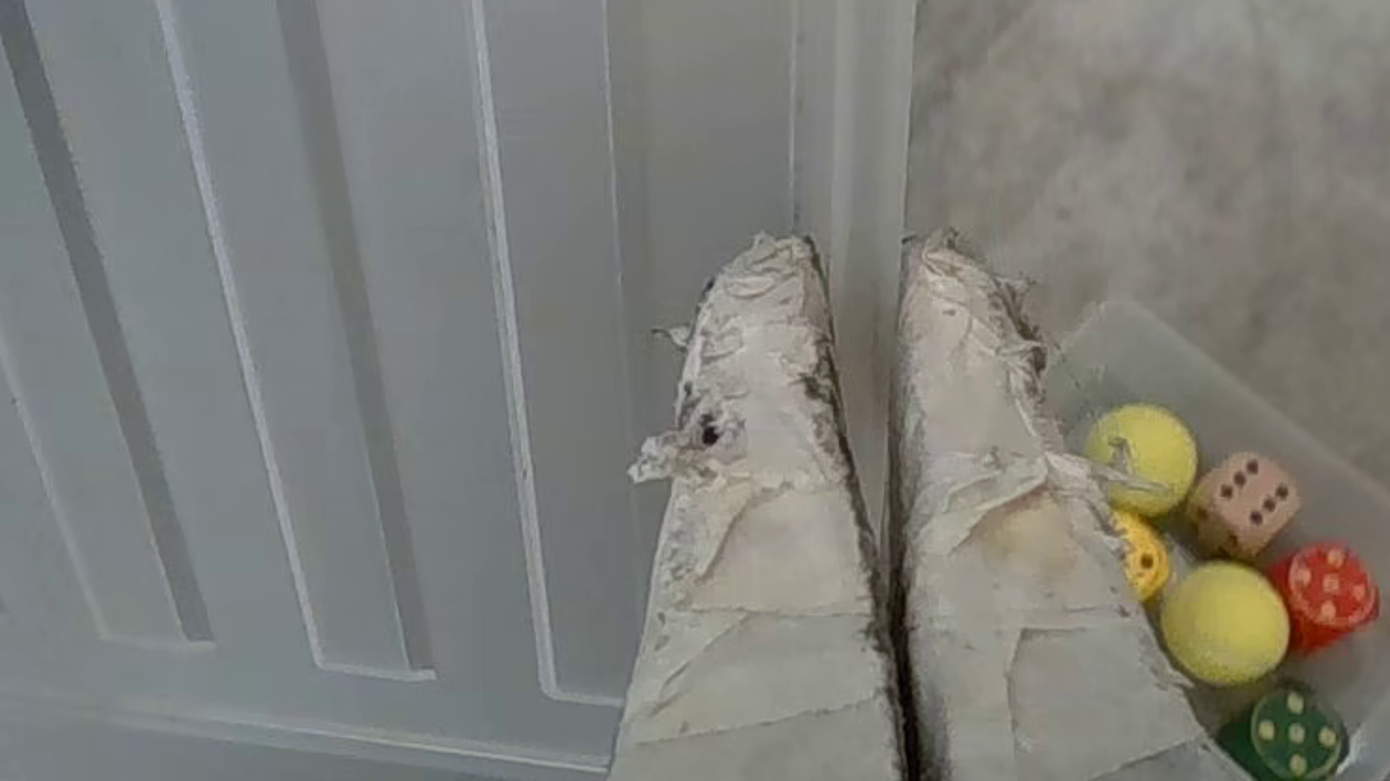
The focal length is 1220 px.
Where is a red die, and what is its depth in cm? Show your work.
Pixel: (1319, 578)
Endpoints: (1298, 553), (1342, 634)
Size in the image = √((1342 - 1298)² + (634 - 553)²) = 92 px
True size ≈ 4.6 cm
Depth = focal length · true size / size in the image = 1220 · 4.6 / 92 = 61.0 cm
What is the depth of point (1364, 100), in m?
0.835
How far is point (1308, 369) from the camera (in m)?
0.755
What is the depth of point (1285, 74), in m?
0.848
